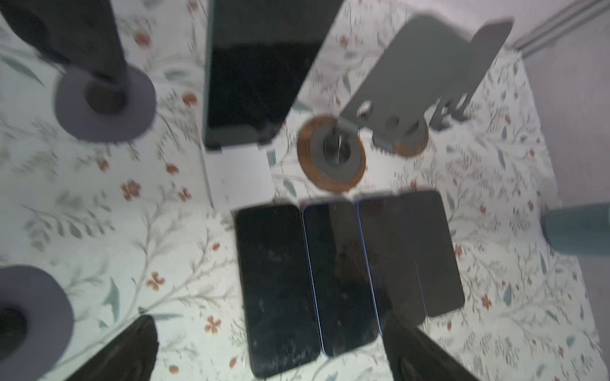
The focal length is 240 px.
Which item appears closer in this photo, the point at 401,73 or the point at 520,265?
the point at 401,73

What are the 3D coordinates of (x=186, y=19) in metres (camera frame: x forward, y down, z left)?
(0.257, -0.181, 0.135)

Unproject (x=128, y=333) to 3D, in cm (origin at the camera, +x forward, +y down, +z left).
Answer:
(7.3, 4.5, 5.9)

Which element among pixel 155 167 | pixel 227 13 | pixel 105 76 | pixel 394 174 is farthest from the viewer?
pixel 394 174

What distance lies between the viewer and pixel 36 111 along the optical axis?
0.18m

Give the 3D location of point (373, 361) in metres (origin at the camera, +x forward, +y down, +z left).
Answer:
(0.273, 0.174, -0.072)

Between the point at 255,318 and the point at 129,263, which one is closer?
the point at 129,263

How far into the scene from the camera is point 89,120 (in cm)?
19.3

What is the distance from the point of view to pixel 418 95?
22.5 cm

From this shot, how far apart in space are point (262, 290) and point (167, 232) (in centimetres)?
10.2

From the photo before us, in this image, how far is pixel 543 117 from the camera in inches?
23.54

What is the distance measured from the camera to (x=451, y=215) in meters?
0.38

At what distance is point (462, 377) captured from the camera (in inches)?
2.69

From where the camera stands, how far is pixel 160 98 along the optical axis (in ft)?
0.74

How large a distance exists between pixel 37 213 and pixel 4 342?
87 millimetres

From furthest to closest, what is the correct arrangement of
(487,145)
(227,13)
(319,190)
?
(487,145) → (319,190) → (227,13)

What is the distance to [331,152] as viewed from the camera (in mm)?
291

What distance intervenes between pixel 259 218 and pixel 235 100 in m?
0.11

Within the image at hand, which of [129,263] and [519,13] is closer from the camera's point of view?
[129,263]

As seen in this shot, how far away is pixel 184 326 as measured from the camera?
7.74 inches

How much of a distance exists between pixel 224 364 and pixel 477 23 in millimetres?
723

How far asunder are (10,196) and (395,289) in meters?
0.38

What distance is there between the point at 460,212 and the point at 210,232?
359 millimetres
